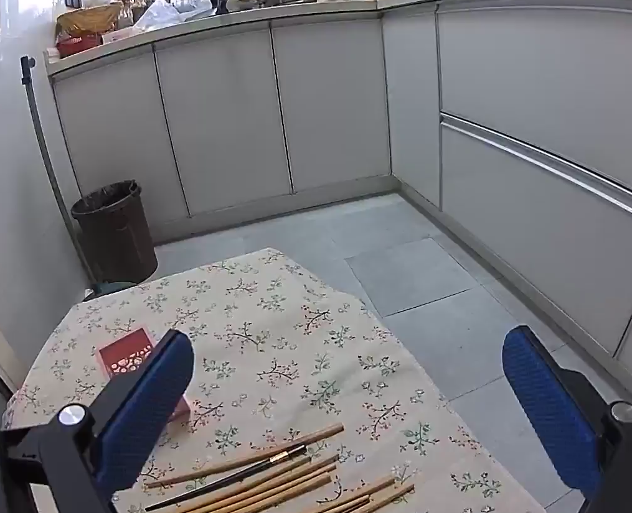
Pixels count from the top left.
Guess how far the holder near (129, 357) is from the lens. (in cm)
The camera is 43.8 centimeters from the holder near (129, 357).

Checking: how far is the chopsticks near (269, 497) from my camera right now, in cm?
I'd estimate 33.6 centimeters.

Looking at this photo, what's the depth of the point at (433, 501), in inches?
The camera is 12.0 inches from the point at (433, 501).

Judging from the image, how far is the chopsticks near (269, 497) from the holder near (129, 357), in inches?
It's about 9.6 inches.

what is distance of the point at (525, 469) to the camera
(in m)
About 0.524 meters.

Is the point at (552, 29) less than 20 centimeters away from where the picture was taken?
no

